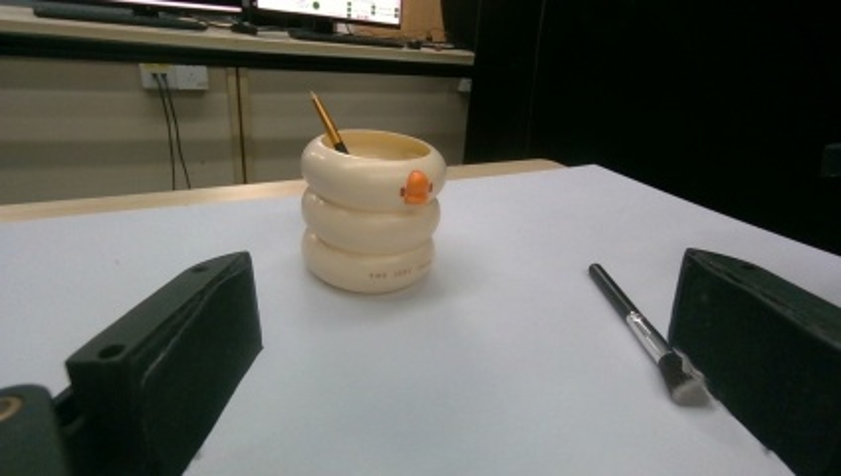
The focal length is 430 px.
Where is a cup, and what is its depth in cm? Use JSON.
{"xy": [371, 213], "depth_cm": 28.0}
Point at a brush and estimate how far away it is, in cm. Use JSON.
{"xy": [633, 322], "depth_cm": 30.4}
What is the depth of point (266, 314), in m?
0.277
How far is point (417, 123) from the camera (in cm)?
182.5
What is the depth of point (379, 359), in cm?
25.1
